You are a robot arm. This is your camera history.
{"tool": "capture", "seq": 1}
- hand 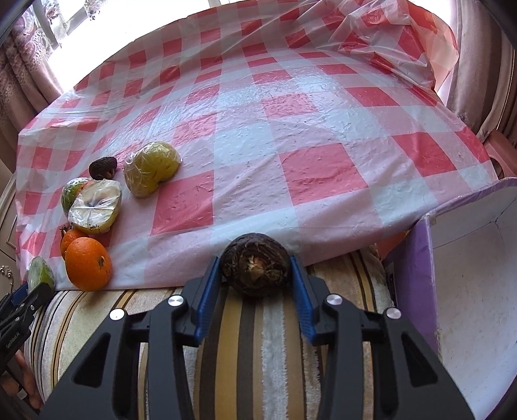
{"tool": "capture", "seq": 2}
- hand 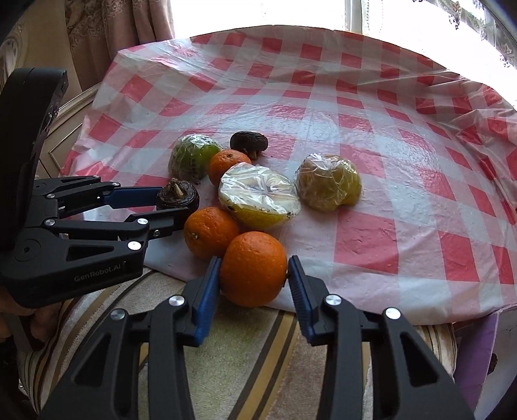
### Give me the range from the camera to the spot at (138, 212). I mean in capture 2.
0.184m

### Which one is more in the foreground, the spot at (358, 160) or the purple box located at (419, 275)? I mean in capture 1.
the purple box located at (419, 275)

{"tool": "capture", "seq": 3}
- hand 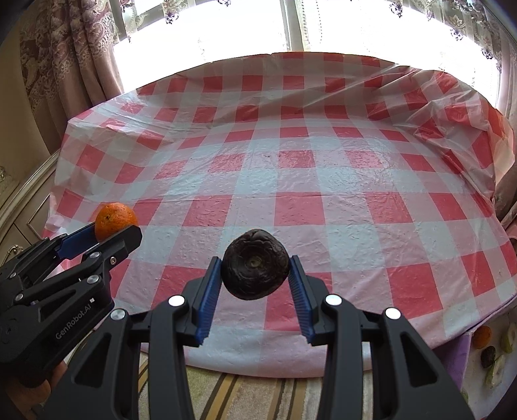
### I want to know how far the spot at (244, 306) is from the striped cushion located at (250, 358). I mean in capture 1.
0.031m

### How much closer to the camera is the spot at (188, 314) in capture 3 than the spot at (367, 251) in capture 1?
0.071m

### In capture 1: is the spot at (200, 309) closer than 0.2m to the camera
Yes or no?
yes

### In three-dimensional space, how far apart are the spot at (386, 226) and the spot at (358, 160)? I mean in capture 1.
0.061m

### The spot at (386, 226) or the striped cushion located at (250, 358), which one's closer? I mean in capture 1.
the striped cushion located at (250, 358)

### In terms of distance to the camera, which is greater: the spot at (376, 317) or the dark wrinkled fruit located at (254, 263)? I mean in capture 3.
the dark wrinkled fruit located at (254, 263)

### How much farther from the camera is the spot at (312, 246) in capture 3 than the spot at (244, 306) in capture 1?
0.089m

